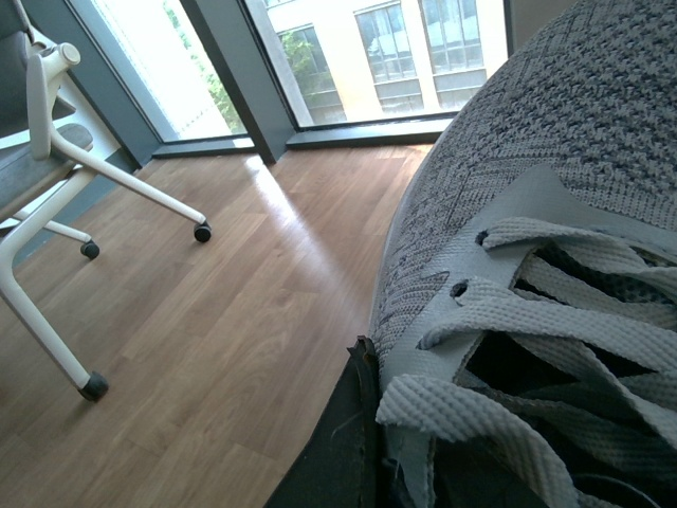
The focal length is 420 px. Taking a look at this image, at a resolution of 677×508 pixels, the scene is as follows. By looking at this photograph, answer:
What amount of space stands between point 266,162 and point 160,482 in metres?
1.140

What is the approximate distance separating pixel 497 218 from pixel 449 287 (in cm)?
2.3

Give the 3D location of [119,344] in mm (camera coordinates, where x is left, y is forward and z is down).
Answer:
(534, 1023, 208)

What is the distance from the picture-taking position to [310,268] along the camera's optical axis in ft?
3.287

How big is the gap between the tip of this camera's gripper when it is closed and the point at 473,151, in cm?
5.9

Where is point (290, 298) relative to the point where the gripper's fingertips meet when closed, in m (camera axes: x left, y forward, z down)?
(0.114, 0.837, 0.067)

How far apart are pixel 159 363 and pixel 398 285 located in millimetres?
947

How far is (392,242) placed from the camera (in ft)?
0.408

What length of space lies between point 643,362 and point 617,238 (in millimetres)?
26

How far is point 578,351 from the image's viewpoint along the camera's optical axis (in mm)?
74

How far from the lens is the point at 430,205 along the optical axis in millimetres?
115

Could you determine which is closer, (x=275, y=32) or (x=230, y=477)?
(x=230, y=477)

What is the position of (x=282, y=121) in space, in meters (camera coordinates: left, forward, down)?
(0.197, 1.514, -0.496)

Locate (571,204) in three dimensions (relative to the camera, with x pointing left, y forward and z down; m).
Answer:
(-0.052, 0.093, -0.012)

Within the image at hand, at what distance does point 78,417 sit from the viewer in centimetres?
88.6

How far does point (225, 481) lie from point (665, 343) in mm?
718

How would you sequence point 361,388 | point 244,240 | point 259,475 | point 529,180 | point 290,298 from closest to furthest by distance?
point 361,388, point 529,180, point 259,475, point 290,298, point 244,240

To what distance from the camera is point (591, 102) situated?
10.3 cm

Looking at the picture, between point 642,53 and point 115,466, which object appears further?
point 115,466

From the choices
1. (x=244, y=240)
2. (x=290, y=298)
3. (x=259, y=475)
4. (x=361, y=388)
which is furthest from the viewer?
(x=244, y=240)

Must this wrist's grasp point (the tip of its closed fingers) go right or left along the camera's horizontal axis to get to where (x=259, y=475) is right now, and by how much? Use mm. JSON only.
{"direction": "left", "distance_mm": 129}

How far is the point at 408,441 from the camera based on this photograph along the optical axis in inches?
2.54

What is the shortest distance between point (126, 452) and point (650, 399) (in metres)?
0.897

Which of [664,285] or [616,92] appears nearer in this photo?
[664,285]

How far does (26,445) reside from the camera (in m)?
0.877

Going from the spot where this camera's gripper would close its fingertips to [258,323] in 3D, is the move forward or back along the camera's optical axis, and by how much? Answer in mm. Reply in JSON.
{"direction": "forward", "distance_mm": 811}

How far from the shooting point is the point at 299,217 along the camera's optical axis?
120.4cm
